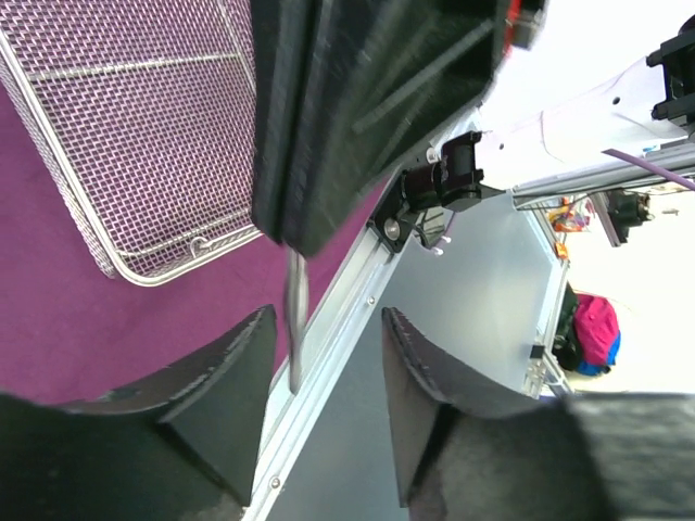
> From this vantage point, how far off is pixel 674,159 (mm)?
Roughly 592 mm.
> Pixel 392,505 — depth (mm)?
Around 553 mm.
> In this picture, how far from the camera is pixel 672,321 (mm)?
1378 mm from the camera.
